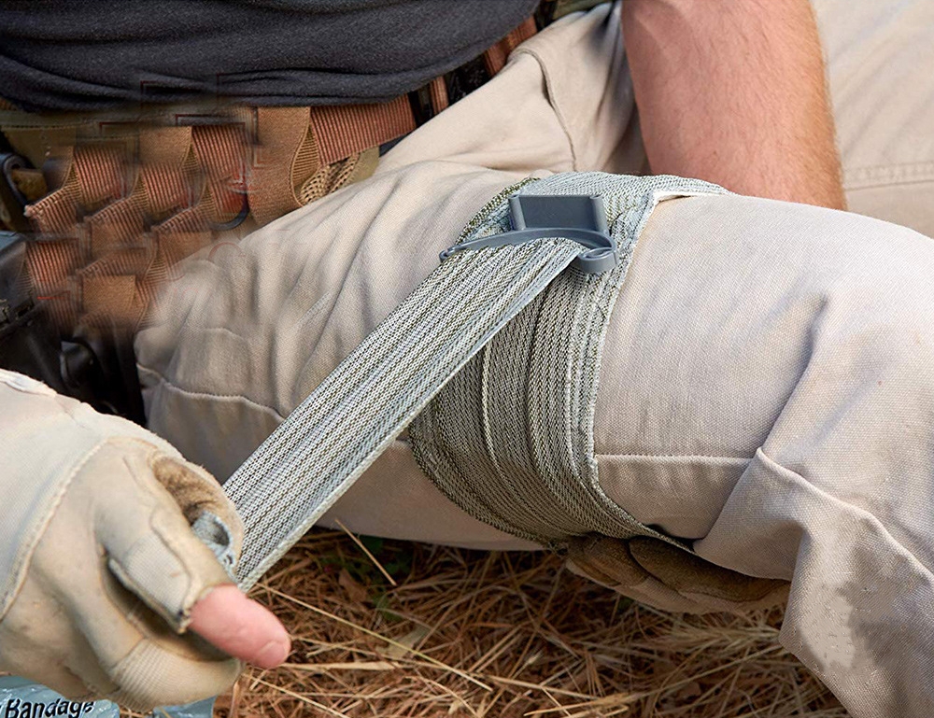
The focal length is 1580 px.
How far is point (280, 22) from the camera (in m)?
0.91
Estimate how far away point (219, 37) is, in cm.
90.2
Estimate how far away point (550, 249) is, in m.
0.78
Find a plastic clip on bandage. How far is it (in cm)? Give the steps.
Pixel: (556, 224)
Edge pixels: (442, 252), (608, 232)
Apparent size = √((608 − 442)² + (252 − 232)²) = 167 px
Actual size ≈ 8.5 cm
Distance = focal length × actual size / apparent size = 1580 × 8.5 / 167 = 80.4 cm
